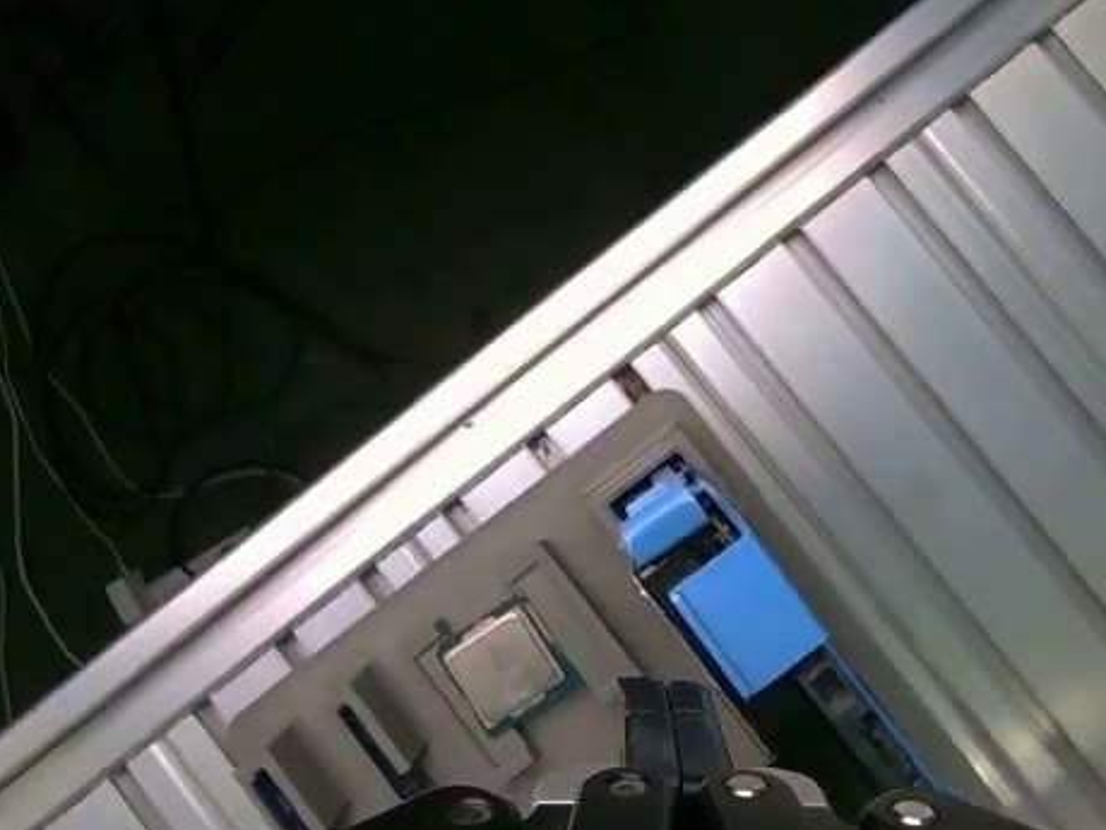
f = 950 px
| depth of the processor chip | 0.33 m |
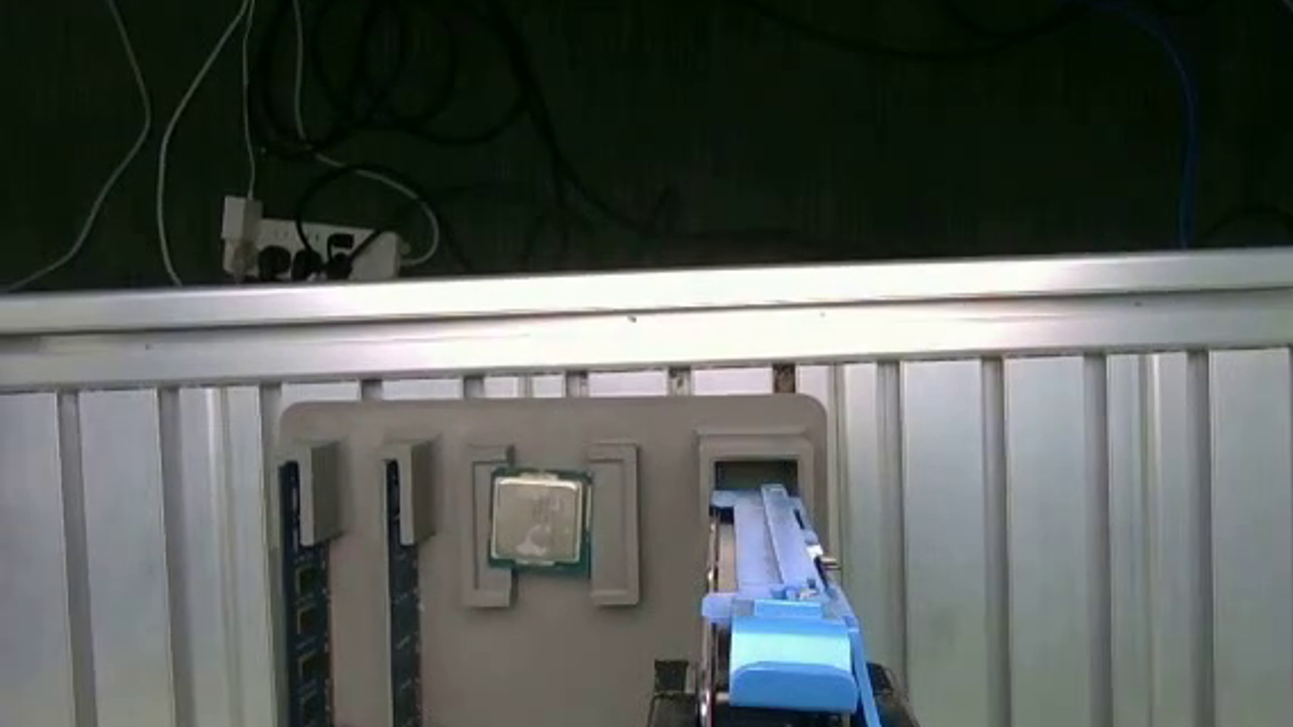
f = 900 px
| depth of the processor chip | 0.33 m |
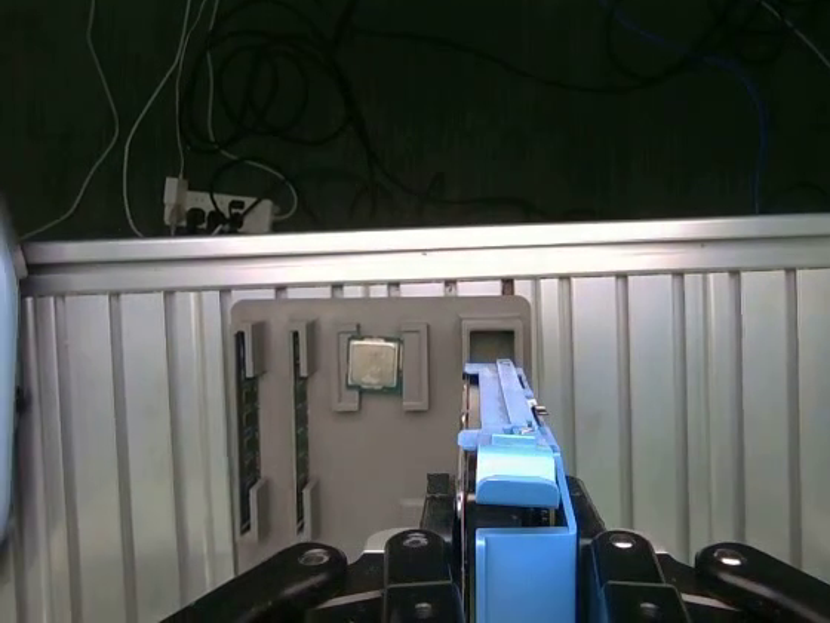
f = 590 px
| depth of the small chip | 0.39 m |
